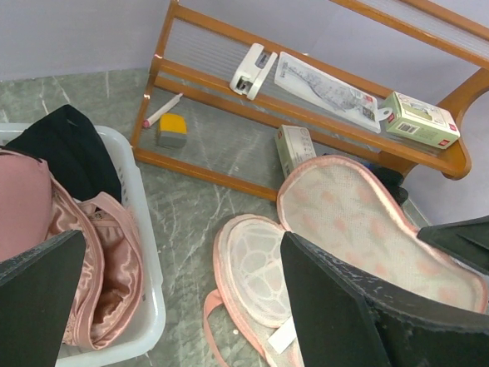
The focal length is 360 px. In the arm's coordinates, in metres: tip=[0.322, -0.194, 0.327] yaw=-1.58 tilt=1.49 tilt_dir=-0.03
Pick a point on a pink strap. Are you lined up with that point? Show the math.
Pink strap: at (213, 302)
Going straight down, the gripper lands at: (116, 345)
Gap right in the image ≈ 0.129 m
Gap up in the image ≈ 0.085 m
Image right, in the arm's axes = (cos(yaw), sin(yaw)) = (cos(-1.58), sin(-1.58)) = (-0.009, -1.000)
Image up, in the arm's axes = (-sin(yaw), cos(yaw)) = (1.000, -0.009)
Move = gap right × image right + gap up × image up = 0.129 × (-0.009, -1.000) + 0.085 × (1.000, -0.009) = (0.084, -0.130) m
New position = tip + move = (0.322, -0.194) + (0.084, -0.130) = (0.406, -0.324) m
Distance to move = √(0.084² + (-0.130)²) = 0.155 m
Lined up (within 0.02 m)? 0.155 ≥ 0.02, so no
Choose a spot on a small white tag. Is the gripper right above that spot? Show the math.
Small white tag: at (284, 336)
Going straight down, the gripper lands at: (116, 345)
Gap right in the image ≈ 0.226 m
Gap up in the image ≈ 0.047 m
Image right, in the arm's axes = (cos(yaw), sin(yaw)) = (cos(-1.58), sin(-1.58)) = (-0.009, -1.000)
Image up, in the arm's axes = (-sin(yaw), cos(yaw)) = (1.000, -0.009)
Move = gap right × image right + gap up × image up = 0.226 × (-0.009, -1.000) + 0.047 × (1.000, -0.009) = (0.045, -0.226) m
New position = tip + move = (0.322, -0.194) + (0.045, -0.226) = (0.367, -0.420) m
Distance to move = √(0.045² + (-0.226)²) = 0.230 m
Lined up (within 0.02 m)? 0.230 ≥ 0.02, so no
